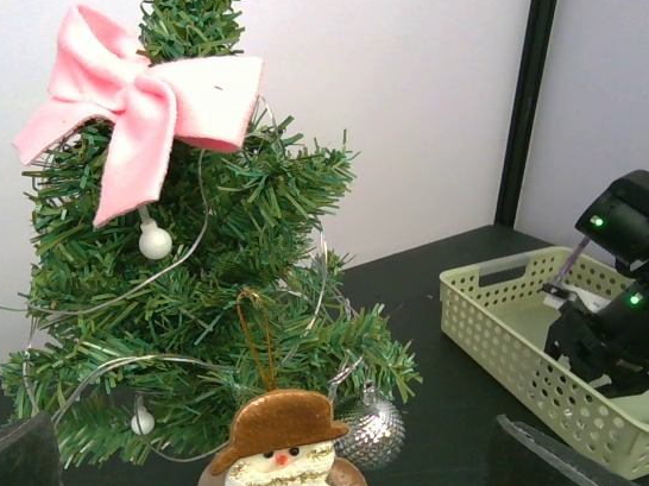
Which way should a wrist camera swing, left or right, to re-center its view from the silver glitter ornament near (x=372, y=442) to the pink felt bow near (x=199, y=102)?
a: left
b: right
=> a
If the photo is rotated 90 degrees clockwise, which ends up farther right: the silver glitter ornament near (x=372, y=442) or the pink felt bow near (x=199, y=102)?
a: the pink felt bow
b: the silver glitter ornament
=> a
Were both items moved onto the same ray from the camera without changing their distances, which would be the occluded one, the silver glitter ornament near (x=372, y=442) or the pink felt bow near (x=199, y=102)?
a: the silver glitter ornament
b: the pink felt bow
=> a
To crop the silver glitter ornament near (x=372, y=442) out of the photo while keeping the pink felt bow near (x=199, y=102), which edge should you trim from: bottom or top?
a: bottom
b: top
=> a
